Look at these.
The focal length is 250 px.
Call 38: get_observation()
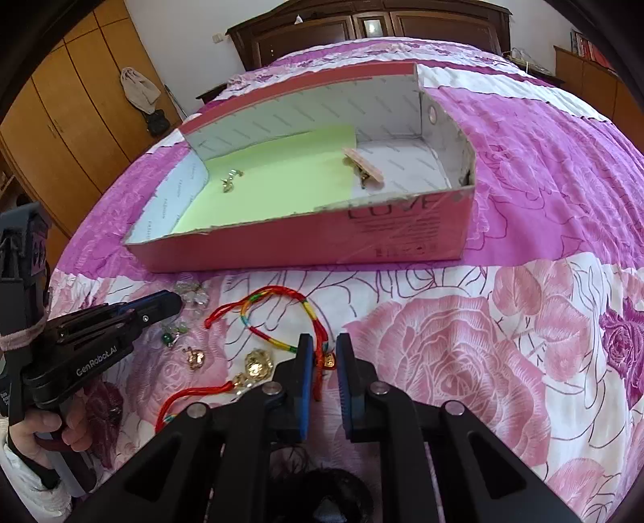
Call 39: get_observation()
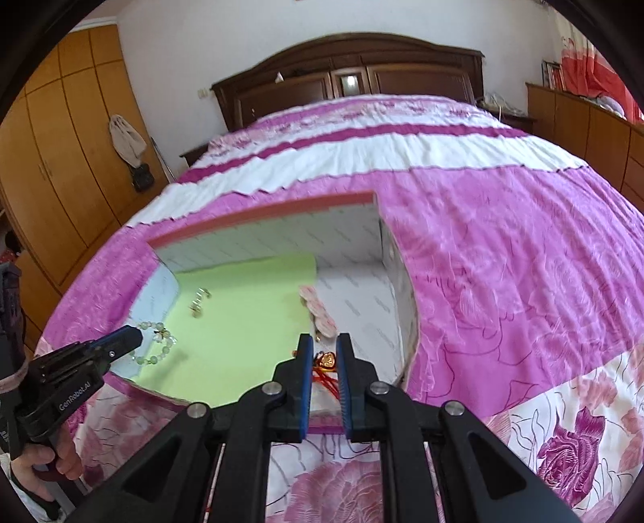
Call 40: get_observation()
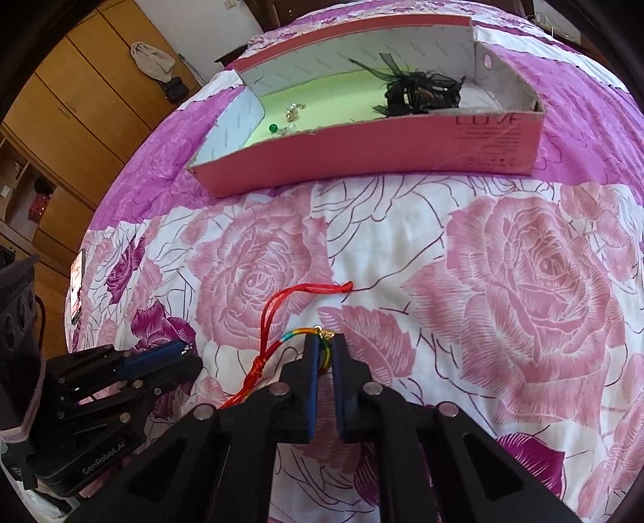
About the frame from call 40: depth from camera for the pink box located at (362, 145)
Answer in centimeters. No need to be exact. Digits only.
13
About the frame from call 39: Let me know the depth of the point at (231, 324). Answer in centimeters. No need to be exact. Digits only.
23
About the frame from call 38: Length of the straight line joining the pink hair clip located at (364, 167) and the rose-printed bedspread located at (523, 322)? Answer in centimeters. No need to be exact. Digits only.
15
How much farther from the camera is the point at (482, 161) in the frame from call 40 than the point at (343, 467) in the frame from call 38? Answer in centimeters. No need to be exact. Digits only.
3
